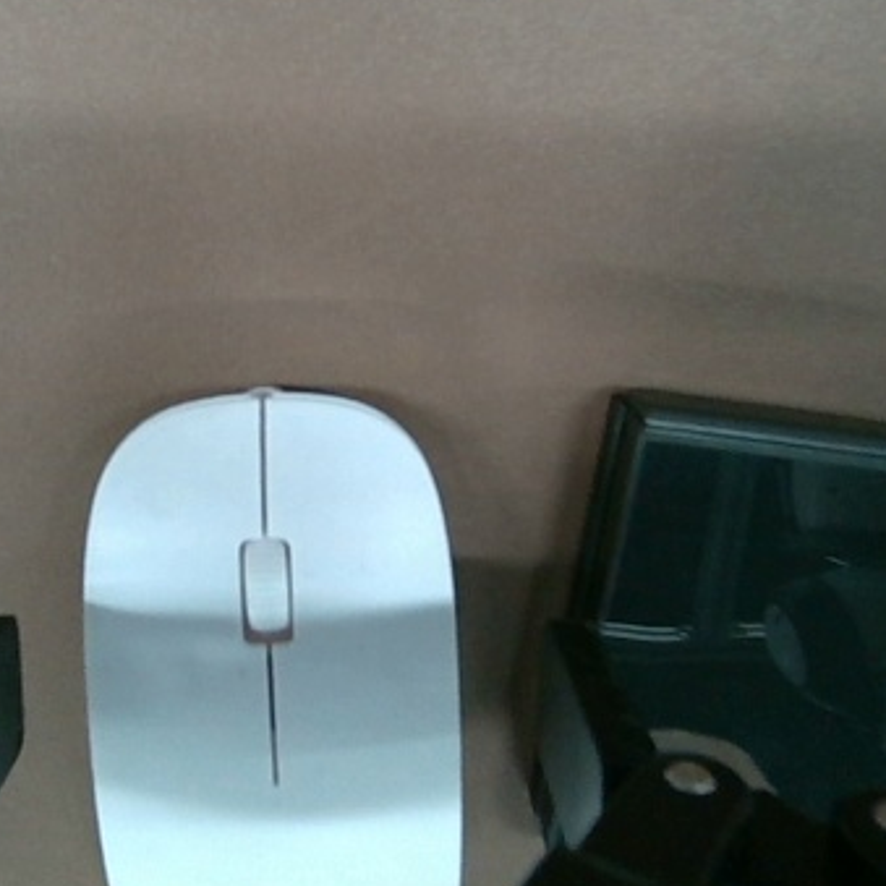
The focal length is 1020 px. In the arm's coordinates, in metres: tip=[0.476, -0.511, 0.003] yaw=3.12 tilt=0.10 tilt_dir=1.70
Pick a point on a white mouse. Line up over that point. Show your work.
White mouse: at (262, 649)
Where the gripper would land: (279, 689)
Offset right in the picture ~ -0.001 m
Offset up in the picture ~ 0.016 m
Picture right, in the arm's axes = (cos(yaw), sin(yaw)) = (cos(3.12), sin(3.12)) = (-1.000, 0.022)
Picture up, in the arm's axes = (-sin(yaw), cos(yaw)) = (-0.022, -1.000)
Move = offset right * picture right + offset up * picture up = -0.001 * (-1.000, 0.022) + 0.016 * (-0.022, -1.000) = (0.001, -0.016) m
New position = tip + move = (0.476, -0.511) + (0.001, -0.016) = (0.477, -0.527) m
Length of the move = sqrt(0.001**2 + (-0.016)**2) = 0.016 m
Lined up to begin with (within 0.02 m)? 0.016 < 0.02, so yes
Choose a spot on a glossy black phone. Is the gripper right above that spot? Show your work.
Glossy black phone: at (837, 589)
Where the gripper would land: (279, 689)
Offset right in the picture ~ 0.089 m
Offset up in the picture ~ 0.016 m
Picture right, in the arm's axes = (cos(yaw), sin(yaw)) = (cos(3.12), sin(3.12)) = (-1.000, 0.022)
Picture up, in the arm's axes = (-sin(yaw), cos(yaw)) = (-0.022, -1.000)
Move = offset right * picture right + offset up * picture up = 0.089 * (-1.000, 0.022) + 0.016 * (-0.022, -1.000) = (-0.089, -0.014) m
New position = tip + move = (0.476, -0.511) + (-0.089, -0.014) = (0.387, -0.525) m
Length of the move = sqrt((-0.089)**2 + (-0.014)**2) = 0.090 m
Lined up (within 0.02 m)? 0.090 >= 0.02, so no
